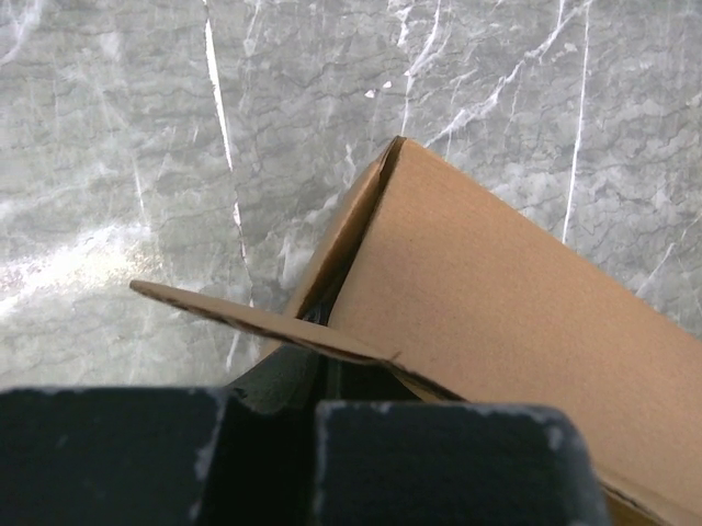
**Question:** What's the distance between point column 239, row 250 and point column 636, row 141, in centimetres? Number only.
**Answer:** 24.3

**Question:** Can you tell if point column 239, row 250 is more than 30 centimeters away from the camera? Answer yes or no.
**Answer:** no

**Question:** How far back from the lens is point column 264, row 395, in centimetres? Number only.
**Answer:** 7.4

